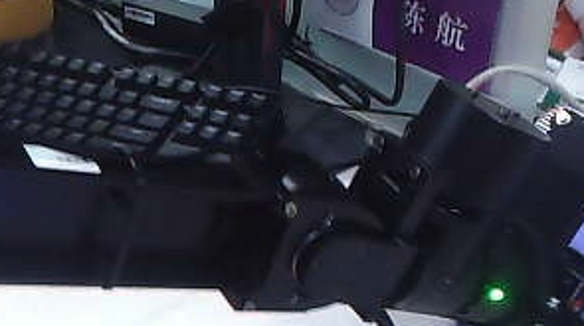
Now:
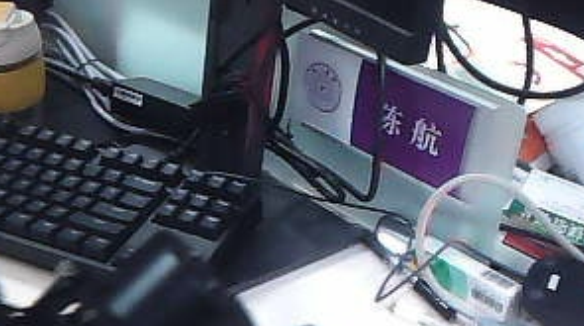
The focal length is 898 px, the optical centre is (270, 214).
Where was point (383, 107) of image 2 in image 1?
[404, 4]
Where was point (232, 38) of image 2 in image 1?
out of view
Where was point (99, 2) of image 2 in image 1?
out of view
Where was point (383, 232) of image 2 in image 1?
hidden
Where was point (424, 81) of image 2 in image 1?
out of view
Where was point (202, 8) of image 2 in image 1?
out of view
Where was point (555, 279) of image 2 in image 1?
out of view
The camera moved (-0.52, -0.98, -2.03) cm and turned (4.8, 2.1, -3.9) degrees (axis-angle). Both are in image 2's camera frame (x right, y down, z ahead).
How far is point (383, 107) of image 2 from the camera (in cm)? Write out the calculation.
Same point in image 1: (404, 4)
Lens distortion: small
With the camera's turn undone = (404, 4) rotated by (-4.8, -2.1, 3.9) degrees = (380, 91)
Parallax in y = 91 - 107 = -16 px
Pixels from centre = 91 - 214 = -123 px
Depth = (focal length × move down - pixels from centre × move ahead) / parallax = (898 × (-0.98) - (-123) × (-2.03)) / (-16) = (-880.04 - 249.69) / (-16) = -1129.73 / (-16) = 70.6 cm
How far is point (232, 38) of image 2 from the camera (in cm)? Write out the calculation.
Same point in image 1: out of view, so can't triangulate
Depth ≈ 69.5 cm
